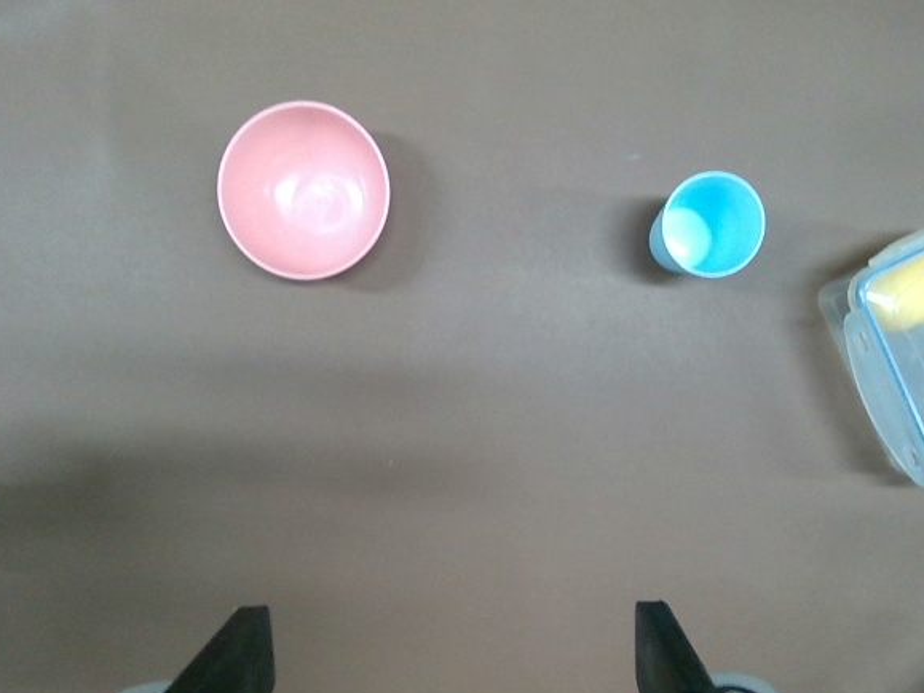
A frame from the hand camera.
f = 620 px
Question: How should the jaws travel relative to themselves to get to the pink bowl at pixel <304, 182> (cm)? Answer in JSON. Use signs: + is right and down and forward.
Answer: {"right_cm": -14.8, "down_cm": -18.8, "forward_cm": 37.8}

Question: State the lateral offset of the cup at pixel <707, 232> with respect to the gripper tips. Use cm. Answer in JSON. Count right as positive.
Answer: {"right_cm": 19.4}

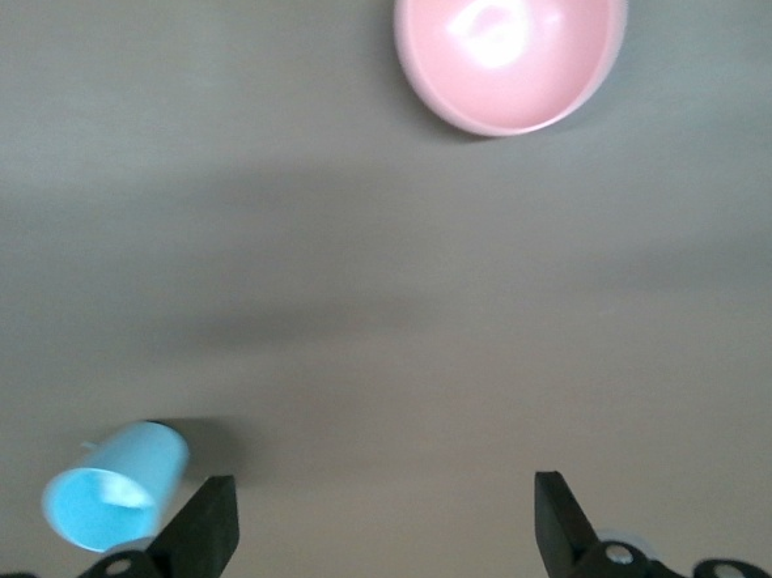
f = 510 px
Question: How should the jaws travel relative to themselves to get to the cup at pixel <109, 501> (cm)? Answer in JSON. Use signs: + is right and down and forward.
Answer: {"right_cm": -23.6, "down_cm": 13.1, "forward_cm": 22.4}

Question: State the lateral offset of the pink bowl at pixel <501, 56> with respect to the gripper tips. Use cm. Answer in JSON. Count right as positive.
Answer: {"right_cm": 6.8}

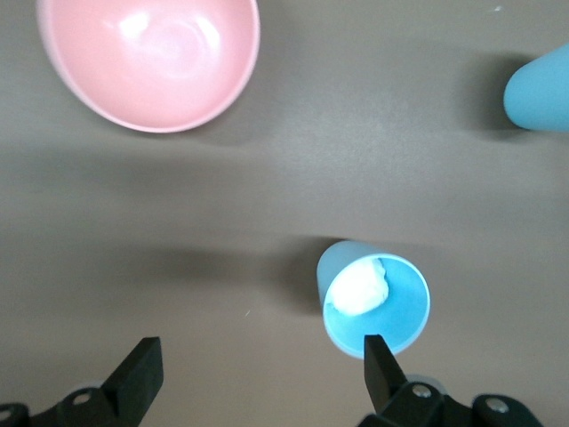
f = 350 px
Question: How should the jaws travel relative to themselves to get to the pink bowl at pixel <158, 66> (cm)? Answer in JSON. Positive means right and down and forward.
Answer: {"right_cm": -8.7, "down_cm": -16.2, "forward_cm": 12.1}

